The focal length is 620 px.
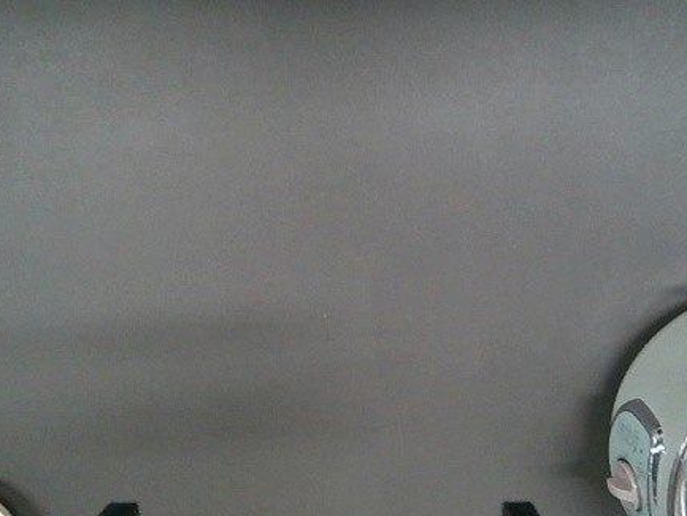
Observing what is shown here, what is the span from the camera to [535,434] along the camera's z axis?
1.821ft

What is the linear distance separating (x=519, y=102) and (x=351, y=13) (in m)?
0.153

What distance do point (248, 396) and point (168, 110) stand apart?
26.2cm

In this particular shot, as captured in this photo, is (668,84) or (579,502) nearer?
(668,84)

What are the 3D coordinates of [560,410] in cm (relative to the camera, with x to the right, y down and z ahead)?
(19.9, 13.9, 55.0)

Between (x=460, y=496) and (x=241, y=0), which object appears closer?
(x=241, y=0)

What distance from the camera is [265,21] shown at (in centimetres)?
51.0

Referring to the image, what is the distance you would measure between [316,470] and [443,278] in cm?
22.1

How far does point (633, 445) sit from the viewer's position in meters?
0.459

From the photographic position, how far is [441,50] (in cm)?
50.4

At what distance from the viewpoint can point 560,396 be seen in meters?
0.547

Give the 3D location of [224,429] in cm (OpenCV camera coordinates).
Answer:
(-11.3, 16.3, 57.4)

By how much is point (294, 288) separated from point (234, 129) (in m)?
0.144

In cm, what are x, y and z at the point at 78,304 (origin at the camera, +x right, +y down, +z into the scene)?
(-24.3, 4.2, 56.2)

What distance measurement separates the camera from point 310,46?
0.511m

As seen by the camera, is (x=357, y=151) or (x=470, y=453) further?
(x=470, y=453)

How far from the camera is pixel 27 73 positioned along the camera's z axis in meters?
0.530

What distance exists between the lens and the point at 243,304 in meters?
0.551

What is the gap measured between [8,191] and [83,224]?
0.071 metres

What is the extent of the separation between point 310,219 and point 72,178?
211mm

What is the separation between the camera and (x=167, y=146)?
53.2 cm
